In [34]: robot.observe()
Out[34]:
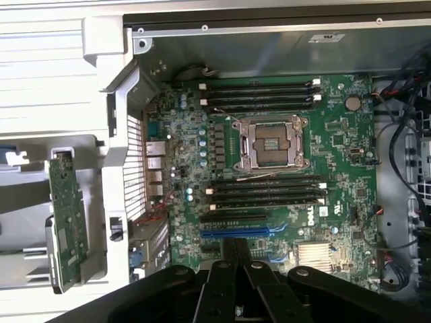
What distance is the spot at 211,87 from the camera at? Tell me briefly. From the lens, the spot at 211,87 is about 35.2 cm away.
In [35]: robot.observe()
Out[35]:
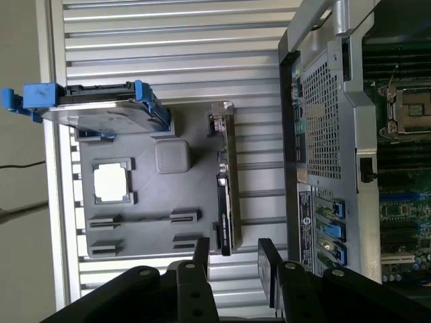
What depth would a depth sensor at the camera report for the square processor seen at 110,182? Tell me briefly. Looking through the camera, the square processor seen at 110,182 is about 35.3 cm away.
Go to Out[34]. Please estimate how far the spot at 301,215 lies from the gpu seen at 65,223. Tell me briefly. The spot at 301,215 and the gpu seen at 65,223 sit about 29.9 cm from each other.
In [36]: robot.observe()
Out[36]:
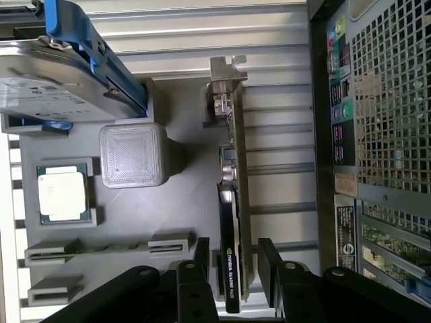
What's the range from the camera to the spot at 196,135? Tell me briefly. The camera is separated from the spot at 196,135 by 25.5 cm.
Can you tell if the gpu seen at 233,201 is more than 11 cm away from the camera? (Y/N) Y
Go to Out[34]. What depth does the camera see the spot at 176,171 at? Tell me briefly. In camera coordinates, the spot at 176,171 has a depth of 35.4 cm.
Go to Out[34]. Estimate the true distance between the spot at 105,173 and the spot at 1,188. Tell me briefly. The distance of the spot at 105,173 from the spot at 1,188 is about 16.1 cm.
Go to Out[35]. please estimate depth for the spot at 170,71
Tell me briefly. The depth of the spot at 170,71 is 37.3 cm.
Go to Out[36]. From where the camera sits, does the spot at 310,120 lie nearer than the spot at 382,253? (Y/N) N
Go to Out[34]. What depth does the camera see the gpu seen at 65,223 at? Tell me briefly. The gpu seen at 65,223 lies at roughly 31.4 cm from the camera.
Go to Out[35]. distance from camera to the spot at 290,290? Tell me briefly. The camera sees the spot at 290,290 at a depth of 9.2 cm.
